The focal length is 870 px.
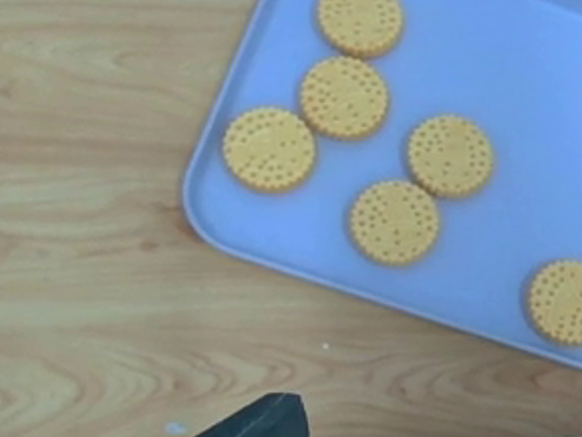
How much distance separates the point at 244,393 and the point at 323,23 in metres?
0.210

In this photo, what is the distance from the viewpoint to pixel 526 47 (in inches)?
20.12

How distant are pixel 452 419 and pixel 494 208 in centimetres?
12.0

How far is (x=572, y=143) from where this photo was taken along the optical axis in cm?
48.9

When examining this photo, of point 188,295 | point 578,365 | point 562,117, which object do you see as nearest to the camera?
point 578,365

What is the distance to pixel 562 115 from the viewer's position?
495mm

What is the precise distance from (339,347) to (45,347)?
14.0 cm

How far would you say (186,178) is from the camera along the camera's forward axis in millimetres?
475

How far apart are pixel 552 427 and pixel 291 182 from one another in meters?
0.189

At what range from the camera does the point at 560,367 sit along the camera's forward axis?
0.445 m

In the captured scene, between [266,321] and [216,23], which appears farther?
[216,23]

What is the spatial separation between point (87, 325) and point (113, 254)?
0.124 feet

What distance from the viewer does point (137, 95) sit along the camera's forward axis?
0.502 meters

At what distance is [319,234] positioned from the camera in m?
0.471

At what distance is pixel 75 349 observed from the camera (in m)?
0.454

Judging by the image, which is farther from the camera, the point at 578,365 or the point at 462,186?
the point at 462,186

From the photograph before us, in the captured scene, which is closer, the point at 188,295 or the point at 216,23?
the point at 188,295

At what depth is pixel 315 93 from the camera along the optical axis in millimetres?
491

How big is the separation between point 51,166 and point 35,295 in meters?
0.068

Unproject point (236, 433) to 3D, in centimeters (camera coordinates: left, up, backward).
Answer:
(0.7, -3.0, -12.5)

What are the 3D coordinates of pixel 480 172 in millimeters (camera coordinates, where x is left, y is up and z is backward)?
(-104, 26, -475)

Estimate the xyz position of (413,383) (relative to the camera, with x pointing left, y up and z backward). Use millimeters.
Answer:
(-63, -85, -445)

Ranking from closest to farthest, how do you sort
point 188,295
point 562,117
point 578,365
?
point 578,365, point 188,295, point 562,117
